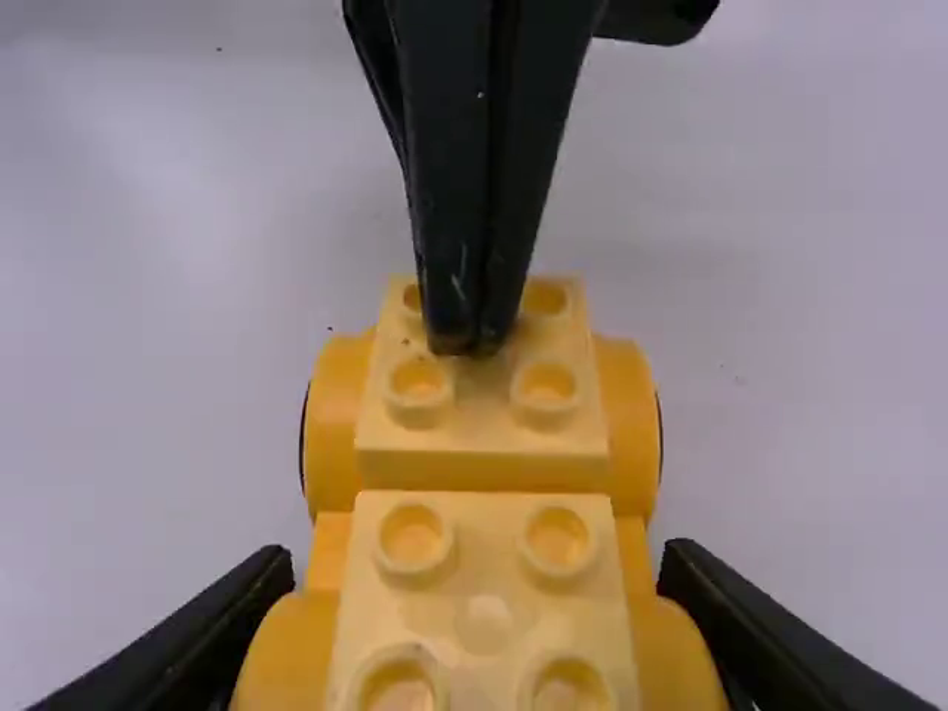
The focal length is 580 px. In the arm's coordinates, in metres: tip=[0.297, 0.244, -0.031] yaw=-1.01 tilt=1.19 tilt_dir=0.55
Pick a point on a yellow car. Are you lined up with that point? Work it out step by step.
Yellow car: pixel (482, 461)
Going straight down, the gripper lands at: (480, 575)
Gap right in the picture ~ 0.000 m
Gap up in the picture ~ 0.001 m
Picture right, in the arm's axes = (cos(yaw), sin(yaw)) = (cos(-1.01), sin(-1.01)) = (0.532, -0.847)
Picture up, in the arm's axes = (-sin(yaw), cos(yaw)) = (0.847, 0.532)
Move = gap right * picture right + gap up * picture up = 0.000 * (0.532, -0.847) + 0.001 * (0.847, 0.532) = (0.001, 0.001) m
New position = tip + move = (0.297, 0.244) + (0.001, 0.001) = (0.298, 0.245) m
Length of the move = sqrt(0.001**2 + 0.001**2) = 0.001 m
Lined up (within 0.02 m)? 0.001 < 0.02, so yes
